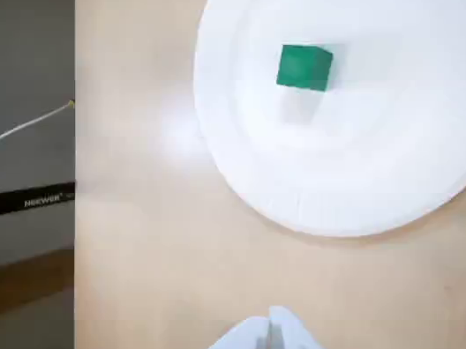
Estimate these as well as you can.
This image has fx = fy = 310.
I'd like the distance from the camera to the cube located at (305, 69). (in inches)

6.7 inches.

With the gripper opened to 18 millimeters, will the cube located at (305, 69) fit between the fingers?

Nope.

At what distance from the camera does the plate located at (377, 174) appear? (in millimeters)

165 millimeters.

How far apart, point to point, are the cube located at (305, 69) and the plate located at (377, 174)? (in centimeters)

6.9 centimeters.

